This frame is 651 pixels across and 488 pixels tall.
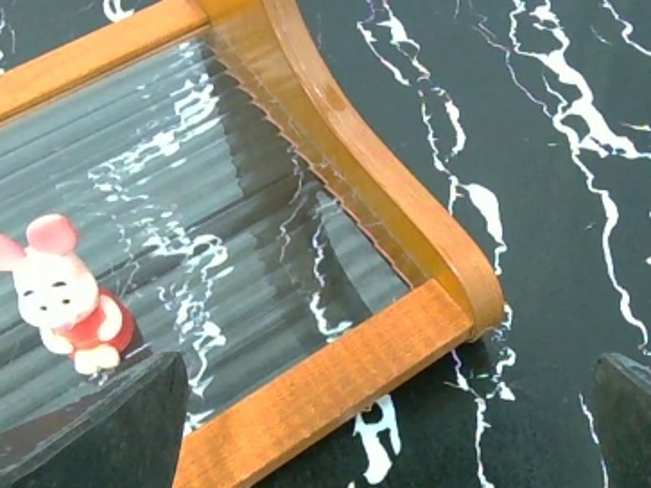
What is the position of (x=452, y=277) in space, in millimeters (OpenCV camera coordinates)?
(36, 9, 197)

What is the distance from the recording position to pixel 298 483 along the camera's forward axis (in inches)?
8.08

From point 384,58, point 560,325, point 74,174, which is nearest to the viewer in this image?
point 560,325

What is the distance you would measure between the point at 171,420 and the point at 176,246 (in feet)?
0.39

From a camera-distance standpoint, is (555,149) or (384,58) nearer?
(555,149)

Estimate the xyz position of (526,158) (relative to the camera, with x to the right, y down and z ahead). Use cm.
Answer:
(7.6, -3.2, 26.2)

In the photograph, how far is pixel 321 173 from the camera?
0.27m

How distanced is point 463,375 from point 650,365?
6.0 cm

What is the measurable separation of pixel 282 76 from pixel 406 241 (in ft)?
0.23

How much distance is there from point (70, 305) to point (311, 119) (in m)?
0.10

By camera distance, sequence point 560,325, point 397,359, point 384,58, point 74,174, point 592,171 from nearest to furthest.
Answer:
1. point 397,359
2. point 560,325
3. point 592,171
4. point 74,174
5. point 384,58

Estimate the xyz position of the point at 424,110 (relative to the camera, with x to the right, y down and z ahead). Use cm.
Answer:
(4.0, -5.3, 28.0)

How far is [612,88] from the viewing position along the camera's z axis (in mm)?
277

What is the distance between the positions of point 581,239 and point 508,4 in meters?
0.12

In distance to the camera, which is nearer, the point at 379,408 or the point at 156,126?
the point at 379,408

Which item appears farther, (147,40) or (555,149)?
(147,40)

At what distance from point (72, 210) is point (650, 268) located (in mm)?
208

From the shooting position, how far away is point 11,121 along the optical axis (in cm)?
29.0

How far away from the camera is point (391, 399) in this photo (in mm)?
216

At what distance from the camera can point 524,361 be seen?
0.22 meters

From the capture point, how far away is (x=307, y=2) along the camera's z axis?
32.1 centimetres

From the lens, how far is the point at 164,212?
0.864 ft

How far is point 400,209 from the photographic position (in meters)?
0.20
